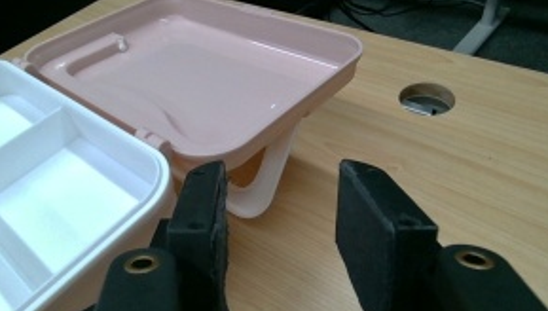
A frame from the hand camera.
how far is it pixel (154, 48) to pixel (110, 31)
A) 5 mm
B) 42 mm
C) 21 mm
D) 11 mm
B
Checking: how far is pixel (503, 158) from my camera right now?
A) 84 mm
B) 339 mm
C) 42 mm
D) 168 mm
B
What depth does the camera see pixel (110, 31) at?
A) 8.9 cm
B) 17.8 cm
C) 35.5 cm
C
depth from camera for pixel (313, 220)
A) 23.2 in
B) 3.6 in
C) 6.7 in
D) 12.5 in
D
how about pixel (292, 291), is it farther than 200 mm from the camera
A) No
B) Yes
B
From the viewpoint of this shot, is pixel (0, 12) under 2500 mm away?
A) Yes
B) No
A
